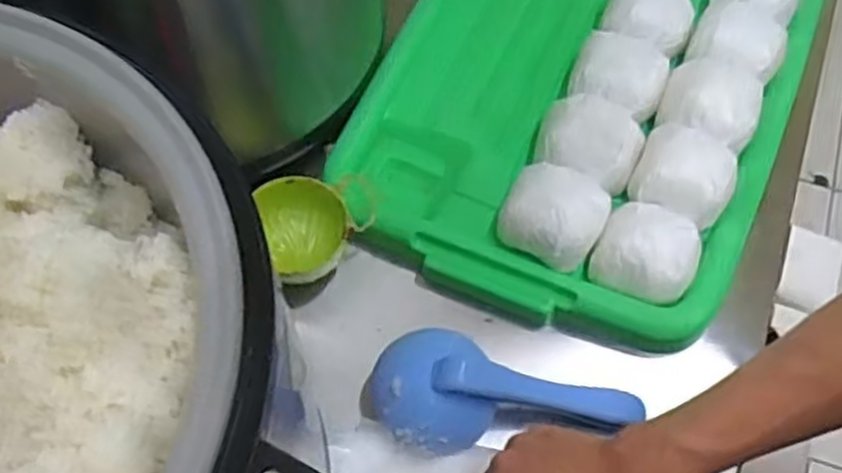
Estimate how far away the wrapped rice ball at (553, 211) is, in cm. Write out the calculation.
Endpoints: (509, 191), (600, 236)
True size ≈ 8.3 cm
Apparent size = sqrt((600 - 509)^2 + (236 - 191)^2) = 102 px
Focal length ≈ 770 px
Depth = focal length * true size / apparent size = 770 * 8.3 / 102 = 62.7 cm
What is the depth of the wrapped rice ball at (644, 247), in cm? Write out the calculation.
Endpoints: (600, 235), (697, 271)
True size ≈ 8.3 cm
Apparent size = sqrt((697 - 600)^2 + (271 - 235)^2) = 103 px
Depth = focal length * true size / apparent size = 770 * 8.3 / 103 = 62.0 cm
